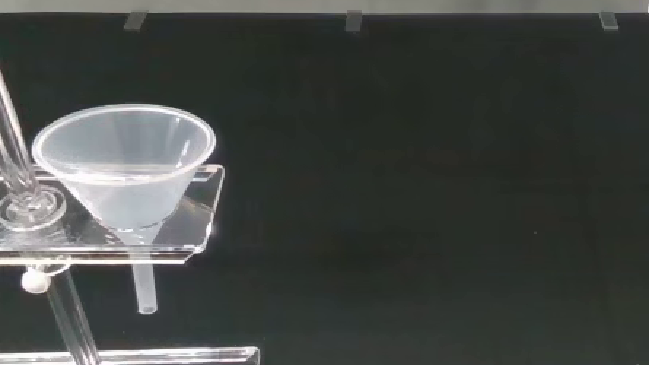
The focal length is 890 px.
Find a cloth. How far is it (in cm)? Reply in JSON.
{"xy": [598, 279], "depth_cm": 71.3}
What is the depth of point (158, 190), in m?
0.456
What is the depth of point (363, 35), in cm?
102.0
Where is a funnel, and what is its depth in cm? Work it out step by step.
Position in the image: (127, 167)
Edges: (78, 113), (181, 196)
Size in pixels = sqrt((181 - 78)^2 + (196 - 113)^2) = 132 px
Physical size ≈ 7.5 cm
Depth = focal length * physical size / size in pixels = 890 * 7.5 / 132 = 50.6 cm
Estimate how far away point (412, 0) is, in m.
1.383
